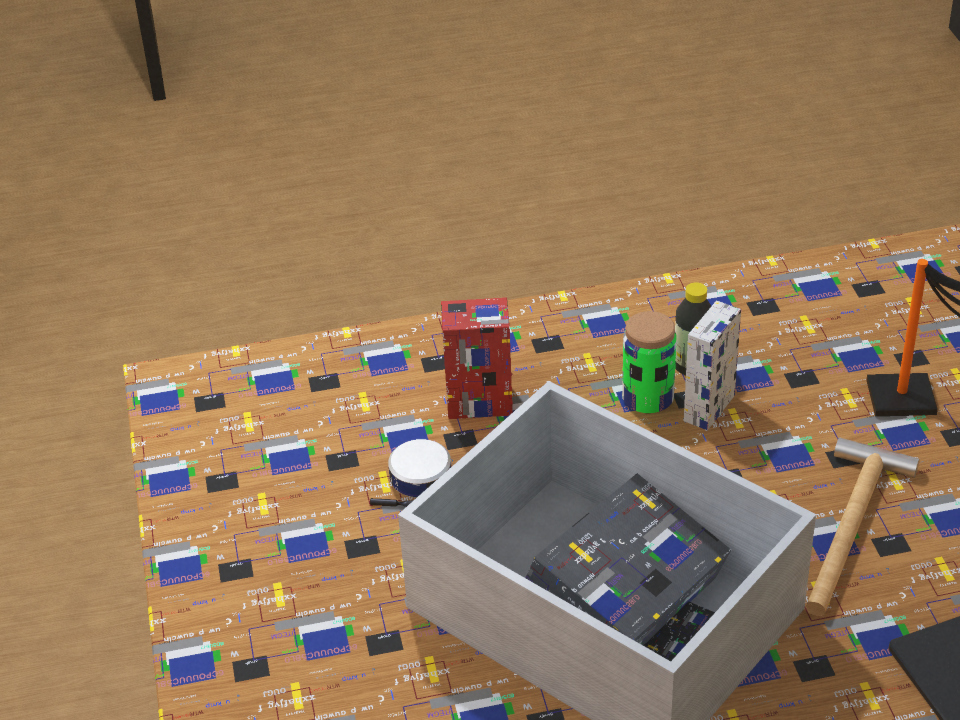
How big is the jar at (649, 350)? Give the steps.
Actual size: about 14.5 cm
Endpoints: (648, 412), (650, 311)
Size in the image = sqrt((650 - 648)^2 + (412 - 311)^2) = 101 px
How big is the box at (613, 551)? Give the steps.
Actual size: about 16.3 cm
Endpoints: (577, 522), (681, 606)
Size in the image = sqrt((681 - 577)^2 + (606 - 522)^2) = 134 px
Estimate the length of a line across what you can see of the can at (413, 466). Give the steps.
Actual size: about 8.7 cm
Endpoints: (392, 485), (438, 444)
Size in the image = sqrt((438 - 392)^2 + (485 - 444)^2) = 62 px
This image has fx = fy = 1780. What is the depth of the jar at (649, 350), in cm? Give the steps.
Distance from the camera = focal length * actual size / size in the image = 1780 * 14.5 / 101 = 255.5 cm
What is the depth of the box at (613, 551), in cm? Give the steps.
Distance from the camera = focal length * actual size / size in the image = 1780 * 16.3 / 134 = 216.5 cm
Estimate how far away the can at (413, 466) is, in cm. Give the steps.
Distance from the camera = focal length * actual size / size in the image = 1780 * 8.7 / 62 = 249.8 cm
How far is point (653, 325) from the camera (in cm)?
245.1
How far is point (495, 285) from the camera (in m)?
3.960
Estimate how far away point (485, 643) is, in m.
2.185
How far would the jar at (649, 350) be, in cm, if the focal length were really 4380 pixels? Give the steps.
Distance from the camera = focal length * actual size / size in the image = 4380 * 14.5 / 101 = 628.8 cm
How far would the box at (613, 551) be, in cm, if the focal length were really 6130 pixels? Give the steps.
Distance from the camera = focal length * actual size / size in the image = 6130 * 16.3 / 134 = 745.7 cm
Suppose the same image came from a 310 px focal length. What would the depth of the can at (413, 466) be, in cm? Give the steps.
Distance from the camera = focal length * actual size / size in the image = 310 * 8.7 / 62 = 43.5 cm
